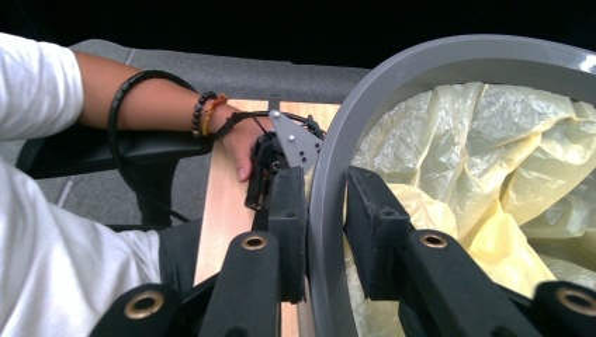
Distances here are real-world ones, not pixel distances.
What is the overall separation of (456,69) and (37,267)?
357mm

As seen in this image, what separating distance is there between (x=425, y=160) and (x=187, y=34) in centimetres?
132.4

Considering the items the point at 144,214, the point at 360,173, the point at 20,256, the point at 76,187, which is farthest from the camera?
the point at 76,187

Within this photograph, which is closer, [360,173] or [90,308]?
[360,173]

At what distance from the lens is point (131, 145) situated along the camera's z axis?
17.15 inches

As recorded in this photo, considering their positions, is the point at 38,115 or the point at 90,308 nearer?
the point at 90,308

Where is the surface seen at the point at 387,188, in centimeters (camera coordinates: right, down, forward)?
(2.5, 0.6, 8.5)

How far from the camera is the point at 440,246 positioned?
0.213ft

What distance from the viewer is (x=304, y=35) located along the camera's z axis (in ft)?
4.253

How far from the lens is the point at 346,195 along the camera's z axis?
0.096 metres

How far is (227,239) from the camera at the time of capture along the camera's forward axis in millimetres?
387

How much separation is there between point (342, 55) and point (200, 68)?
664 mm

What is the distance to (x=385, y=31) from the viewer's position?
4.184ft

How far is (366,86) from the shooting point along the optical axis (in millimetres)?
132

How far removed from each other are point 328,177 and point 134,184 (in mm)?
442

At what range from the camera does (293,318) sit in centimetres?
34.0

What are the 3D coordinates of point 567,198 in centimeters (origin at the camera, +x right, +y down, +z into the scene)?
(17.0, 1.9, 19.2)

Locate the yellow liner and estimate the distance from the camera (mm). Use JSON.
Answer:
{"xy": [451, 160], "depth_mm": 157}
